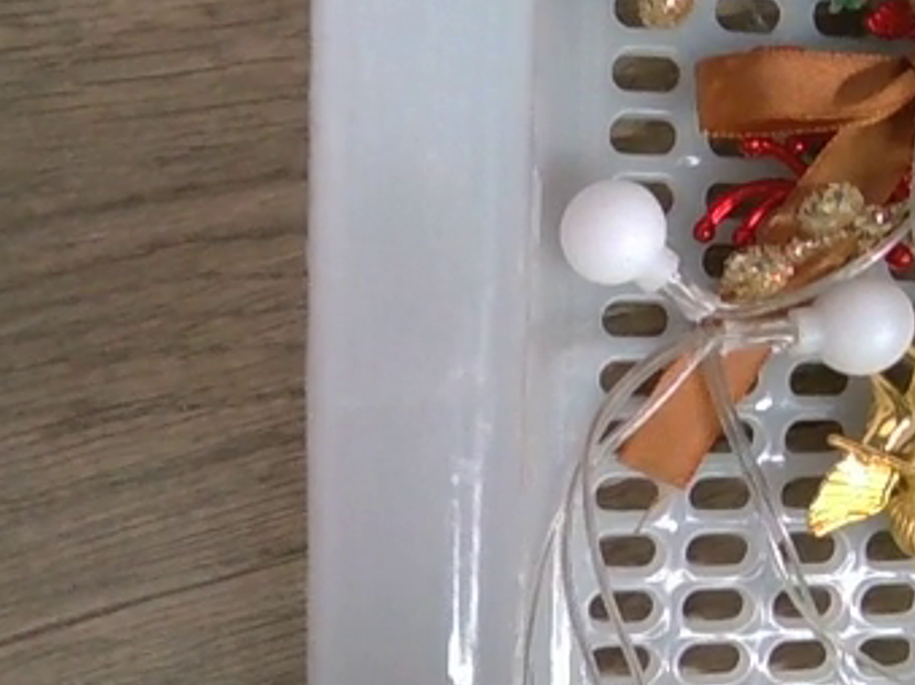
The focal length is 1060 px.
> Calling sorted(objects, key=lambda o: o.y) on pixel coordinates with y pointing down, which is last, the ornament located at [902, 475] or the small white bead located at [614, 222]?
The ornament.
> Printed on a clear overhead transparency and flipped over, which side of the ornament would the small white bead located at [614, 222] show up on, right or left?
Right.
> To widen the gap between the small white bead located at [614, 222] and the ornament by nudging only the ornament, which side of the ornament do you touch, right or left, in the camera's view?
Left.
